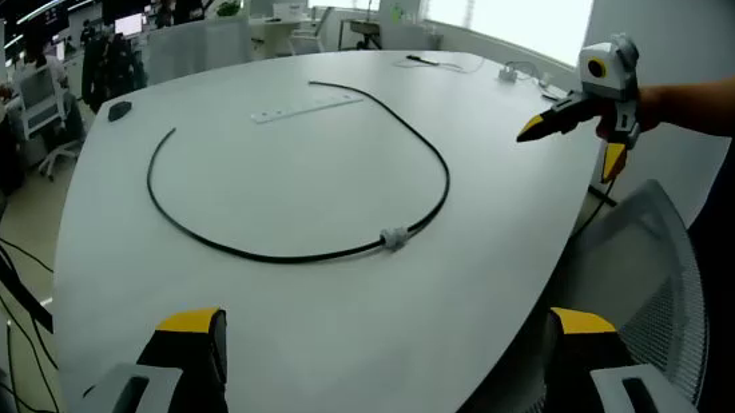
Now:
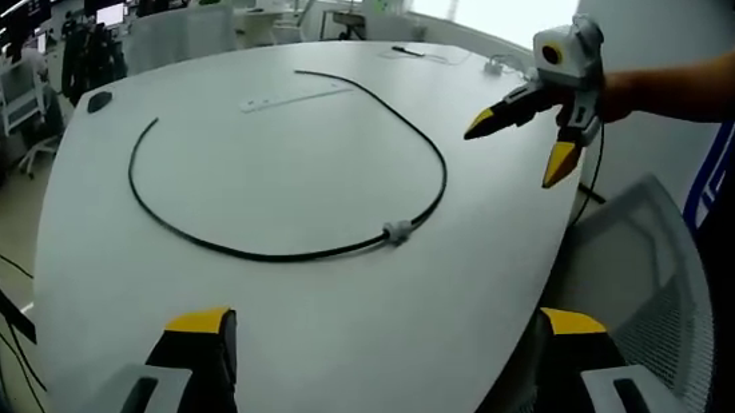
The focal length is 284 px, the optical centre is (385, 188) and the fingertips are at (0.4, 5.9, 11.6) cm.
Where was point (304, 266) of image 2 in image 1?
[307, 268]
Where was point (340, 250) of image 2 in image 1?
[340, 253]
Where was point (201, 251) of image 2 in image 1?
[212, 253]
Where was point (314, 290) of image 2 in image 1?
[312, 291]
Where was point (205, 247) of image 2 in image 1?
[216, 249]
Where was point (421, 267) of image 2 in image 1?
[420, 271]
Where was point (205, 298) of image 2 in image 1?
[209, 296]
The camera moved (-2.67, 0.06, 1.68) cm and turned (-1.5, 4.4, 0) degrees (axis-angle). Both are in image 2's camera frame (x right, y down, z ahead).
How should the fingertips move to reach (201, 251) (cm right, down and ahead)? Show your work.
Match in image 1: (212, 253)
Lens distortion: too large to triangulate
Estimated depth ≈ 24.1 cm
Right of the camera ≈ -18.8 cm
Down from the camera ≈ 6.5 cm
Offset = (right, down, depth) - fingertips = (-18.8, 6.5, 24.1) - (0.4, 5.9, 11.6) = (-19.2, 0.6, 12.5) cm
Between the fingers? no
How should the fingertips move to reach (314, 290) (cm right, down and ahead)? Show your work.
Match in image 1: (312, 291)
Lens distortion: small
Corrected for the turn = (312, 291) rotated by (1.5, -4.4, 0) degrees = (289, 285)
Disparity in x = 289 - 314 = -25 px
Pixels from centre = 289 - 385 = -96 px
Depth = (focal length × move right - pixels from centre × move ahead) / disparity = (284 × (-2.67) - (-96) × 1.68) / (-25) = (-758.28 - (-161.28)) / (-25) = -597 / (-25) = 23.9 cm
Right of the camera ≈ -6.4 cm
Down from the camera ≈ 9.3 cm
Offset = (right, down, depth) - fingertips = (-6.4, 9.3, 23.9) - (0.4, 5.9, 11.6) = (-6.8, 3.4, 12.3) cm
Between the fingers? no
